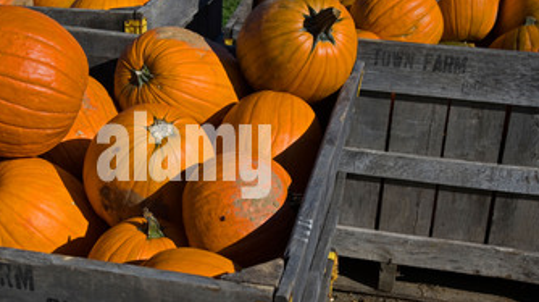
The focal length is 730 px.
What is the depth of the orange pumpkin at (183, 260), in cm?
215.5
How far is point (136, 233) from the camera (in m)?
2.389
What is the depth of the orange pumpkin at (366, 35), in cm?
398.6
